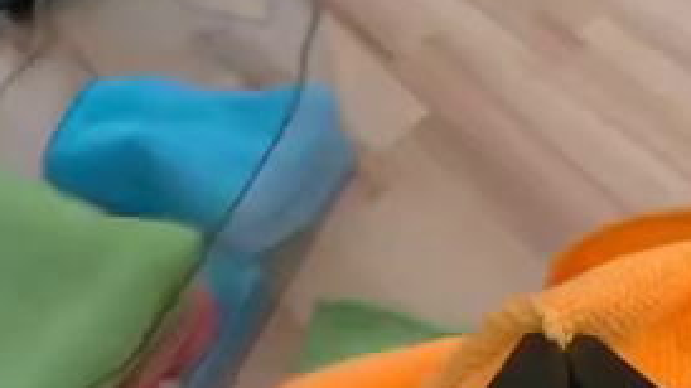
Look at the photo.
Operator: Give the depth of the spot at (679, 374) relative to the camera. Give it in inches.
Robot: From the viewpoint of this photo, the spot at (679, 374) is 4.9in away.
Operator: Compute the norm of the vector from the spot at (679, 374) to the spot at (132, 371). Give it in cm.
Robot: From the spot at (679, 374) to the spot at (132, 371) it is 27.2cm.
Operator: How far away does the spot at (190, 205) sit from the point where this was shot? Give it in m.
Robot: The estimated depth of the spot at (190, 205) from the camera is 0.435m.
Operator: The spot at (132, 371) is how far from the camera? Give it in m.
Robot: The distance between the lens and the spot at (132, 371) is 0.353m.
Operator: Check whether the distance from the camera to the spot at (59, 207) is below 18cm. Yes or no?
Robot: no
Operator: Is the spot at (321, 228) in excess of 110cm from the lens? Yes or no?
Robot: no
